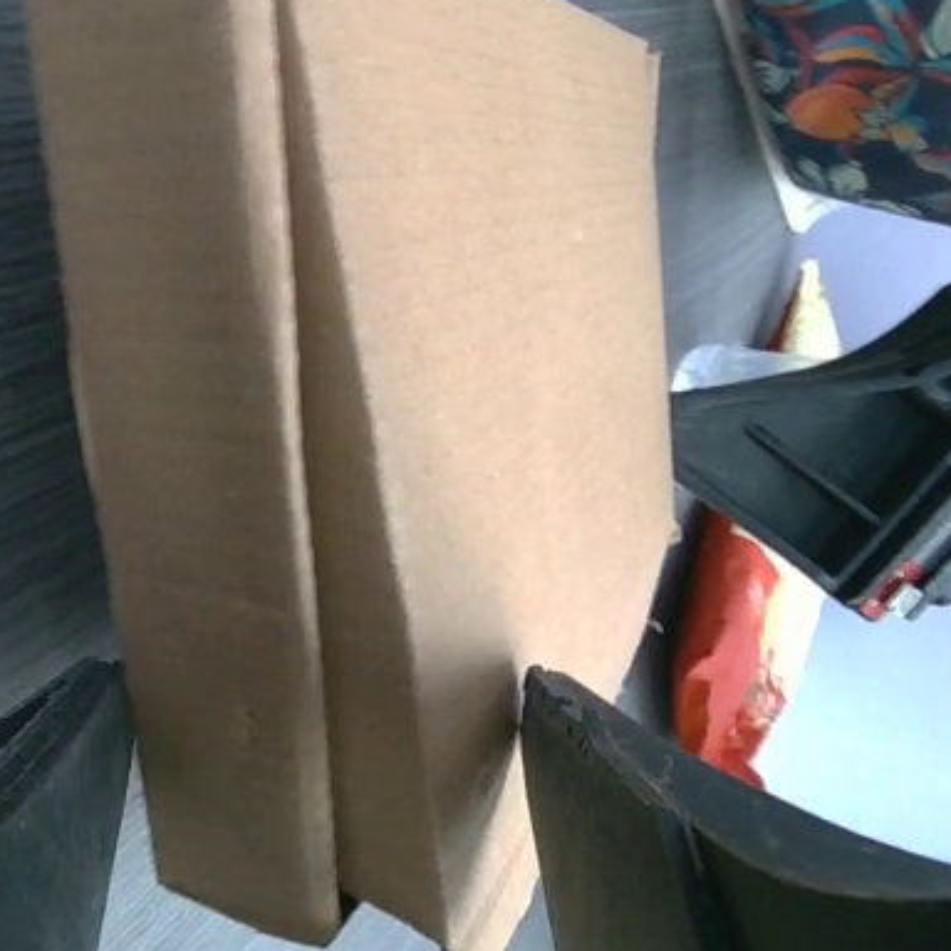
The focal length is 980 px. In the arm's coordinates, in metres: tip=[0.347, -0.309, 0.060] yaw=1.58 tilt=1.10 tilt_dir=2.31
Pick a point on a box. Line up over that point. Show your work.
Box: at (357, 199)
Spot straight below the gripper: (324, 681)
Error right in the image ≈ -0.020 m, after correcting for the viewing angle (in raw pixels, the point is right of the landing spot)
Error up in the image ≈ 0.066 m
Image right, in the arm's axes = (cos(yaw), sin(yaw)) = (cos(1.58), sin(1.58)) = (-0.009, 1.000)
Image up, in the arm's axes = (-sin(yaw), cos(yaw)) = (-1.000, -0.009)
Move = error right × image right + error up × image up = -0.020 × (-0.009, 1.000) + 0.066 × (-1.000, -0.009) = (-0.066, -0.021) m
Goal = tip + move = (0.347, -0.309) + (-0.066, -0.021) = (0.281, -0.330) m
Distance to move = √((-0.066)² + (-0.021)²) = 0.069 m
Already lined up (within 0.02 m)? 0.069 ≥ 0.02, so no
